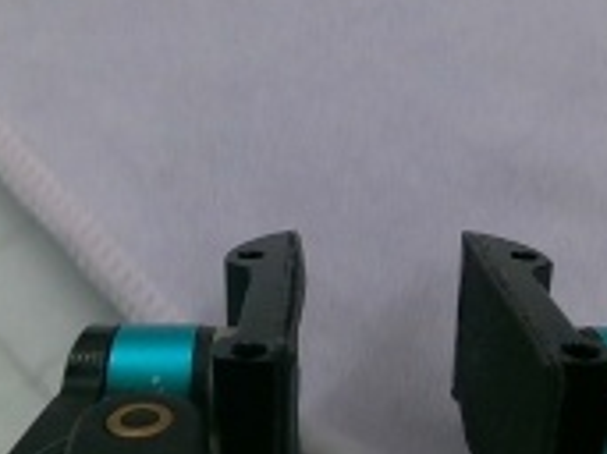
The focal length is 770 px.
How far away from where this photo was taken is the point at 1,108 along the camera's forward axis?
141 mm

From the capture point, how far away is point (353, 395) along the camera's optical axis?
3.96 inches

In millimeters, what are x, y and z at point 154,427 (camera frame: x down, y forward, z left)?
(18, 69, 13)

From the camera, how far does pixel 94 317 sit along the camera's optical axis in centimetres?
11.5

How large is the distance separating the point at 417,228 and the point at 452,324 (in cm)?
1.8

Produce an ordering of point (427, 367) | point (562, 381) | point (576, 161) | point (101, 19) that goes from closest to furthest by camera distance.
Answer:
point (562, 381), point (427, 367), point (576, 161), point (101, 19)

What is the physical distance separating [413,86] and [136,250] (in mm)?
59

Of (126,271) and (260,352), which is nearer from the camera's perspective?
(260,352)

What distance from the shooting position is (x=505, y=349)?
0.081m

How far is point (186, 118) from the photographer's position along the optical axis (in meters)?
0.137

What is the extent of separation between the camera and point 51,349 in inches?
4.84

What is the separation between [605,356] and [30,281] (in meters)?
0.095

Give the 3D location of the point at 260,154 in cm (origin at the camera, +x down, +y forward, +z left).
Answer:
(-1.2, 13.1, 0.7)

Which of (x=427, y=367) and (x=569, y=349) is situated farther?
(x=427, y=367)

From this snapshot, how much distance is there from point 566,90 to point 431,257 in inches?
1.88

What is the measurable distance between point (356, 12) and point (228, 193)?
0.054m

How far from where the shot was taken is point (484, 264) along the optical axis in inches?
3.52

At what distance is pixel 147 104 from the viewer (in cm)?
14.0

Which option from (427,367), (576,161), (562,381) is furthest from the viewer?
(576,161)

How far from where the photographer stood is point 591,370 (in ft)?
0.225

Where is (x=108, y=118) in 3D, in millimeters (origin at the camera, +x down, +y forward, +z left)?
(-19, 138, 35)

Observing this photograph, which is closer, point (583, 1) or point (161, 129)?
point (161, 129)

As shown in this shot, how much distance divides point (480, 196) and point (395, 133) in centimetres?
2.0
